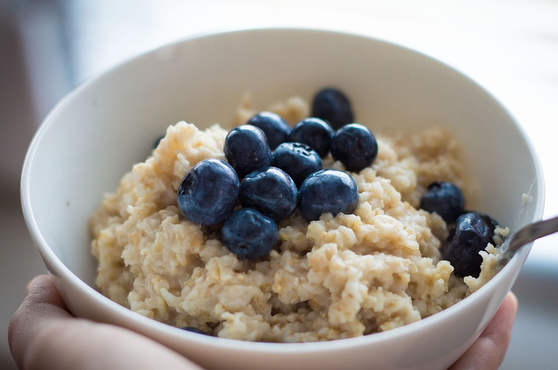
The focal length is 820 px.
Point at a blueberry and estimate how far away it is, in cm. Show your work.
Pixel: (468, 242)
Opposite edges: (456, 275), (479, 213)
Span in the image = √((479 - 456)² + (275 - 213)²) = 66 px
Physical span ≈ 1.9 cm
Depth = focal length × physical span / span in the image = 820 × 1.9 / 66 = 23.6 cm
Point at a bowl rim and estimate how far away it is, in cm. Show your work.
Pixel: (227, 343)
Opposite edges: (24, 217), (536, 217)
Span in the image = 536 - 24 = 512 px
Physical span ≈ 12.6 cm
Depth = focal length × physical span / span in the image = 820 × 12.6 / 512 = 20.2 cm
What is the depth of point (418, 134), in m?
0.28
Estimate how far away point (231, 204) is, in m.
0.22
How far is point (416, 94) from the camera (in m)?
0.28
